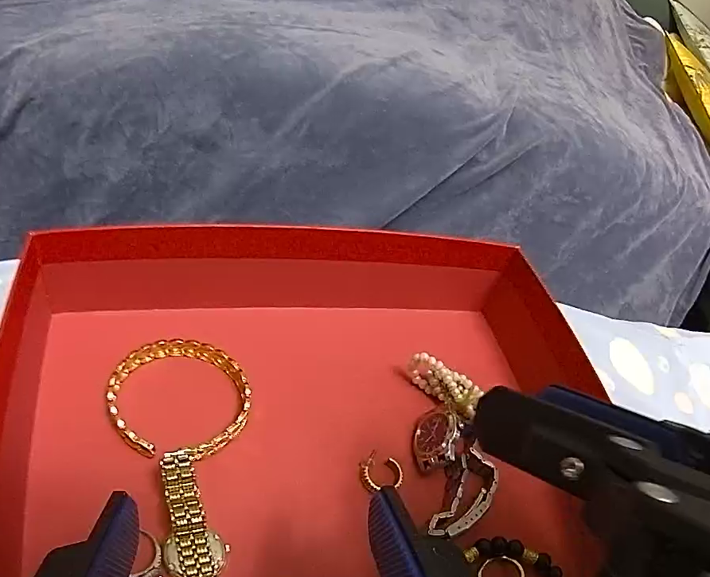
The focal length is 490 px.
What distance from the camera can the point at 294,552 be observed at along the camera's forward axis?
0.515 ft

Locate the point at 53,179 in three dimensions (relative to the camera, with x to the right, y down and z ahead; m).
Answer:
(-0.384, -0.162, 0.555)

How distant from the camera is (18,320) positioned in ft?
0.50

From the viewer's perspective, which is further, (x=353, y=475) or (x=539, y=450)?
(x=353, y=475)

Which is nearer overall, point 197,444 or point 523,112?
point 197,444

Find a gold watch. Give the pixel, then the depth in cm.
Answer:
(192, 521), 14.6 cm

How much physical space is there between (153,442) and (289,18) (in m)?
0.70

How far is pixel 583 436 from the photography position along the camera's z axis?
0.335 ft

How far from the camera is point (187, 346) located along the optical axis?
203mm

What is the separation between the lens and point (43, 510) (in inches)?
5.37

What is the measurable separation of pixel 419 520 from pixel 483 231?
62.6 cm

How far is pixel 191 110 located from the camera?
22.48 inches

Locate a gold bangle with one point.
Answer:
(178, 402)

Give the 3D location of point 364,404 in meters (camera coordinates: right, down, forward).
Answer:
(0.005, 0.051, 0.214)

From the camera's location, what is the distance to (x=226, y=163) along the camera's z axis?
2.008 feet

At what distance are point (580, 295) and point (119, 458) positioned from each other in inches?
33.66

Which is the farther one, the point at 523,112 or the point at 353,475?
the point at 523,112

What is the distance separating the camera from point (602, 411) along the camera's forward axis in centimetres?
13.1

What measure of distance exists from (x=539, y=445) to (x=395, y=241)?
0.458 ft
